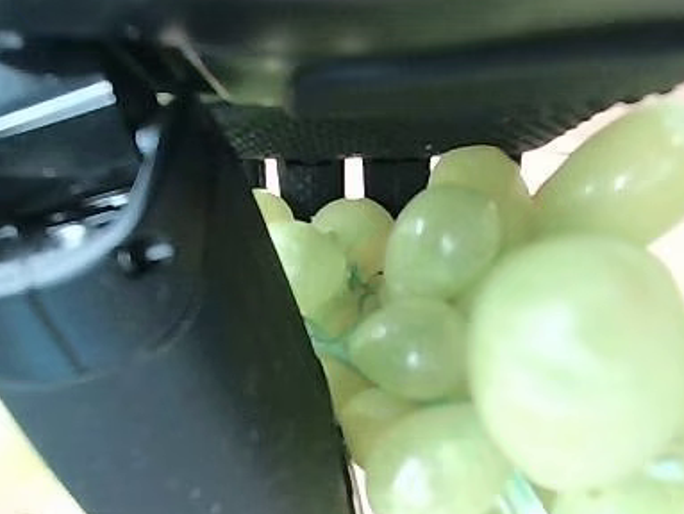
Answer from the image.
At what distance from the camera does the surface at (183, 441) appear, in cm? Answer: 6.2 cm
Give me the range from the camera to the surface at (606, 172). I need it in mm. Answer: 90 mm
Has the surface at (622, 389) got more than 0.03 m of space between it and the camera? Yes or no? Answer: yes
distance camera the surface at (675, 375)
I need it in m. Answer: 0.071 m
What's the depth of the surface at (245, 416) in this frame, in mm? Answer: 65 mm
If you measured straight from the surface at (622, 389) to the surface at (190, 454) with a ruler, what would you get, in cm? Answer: 5.6 cm
